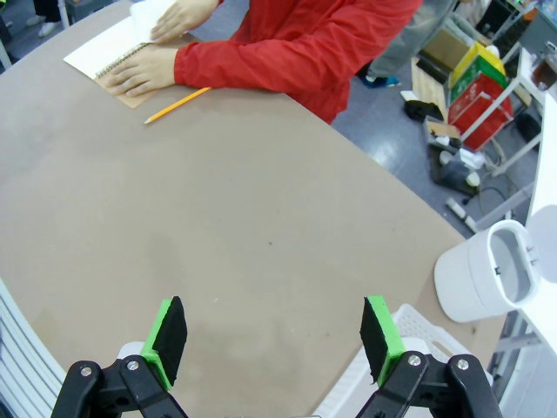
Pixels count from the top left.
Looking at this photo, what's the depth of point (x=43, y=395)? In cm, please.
Around 30.6 centimetres.

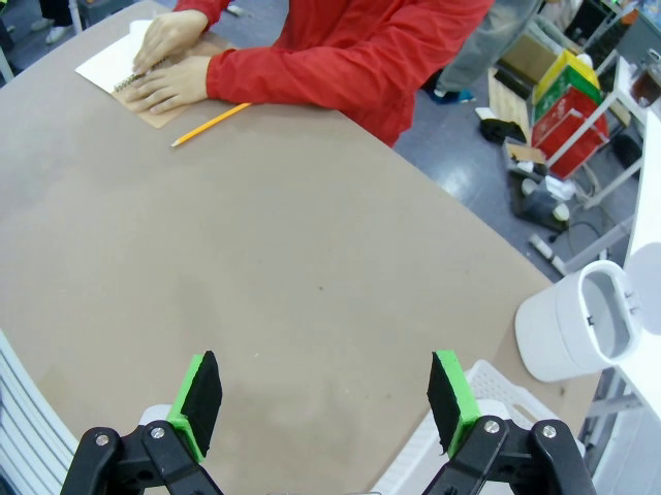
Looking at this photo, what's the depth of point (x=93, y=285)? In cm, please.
Around 40.1 centimetres.

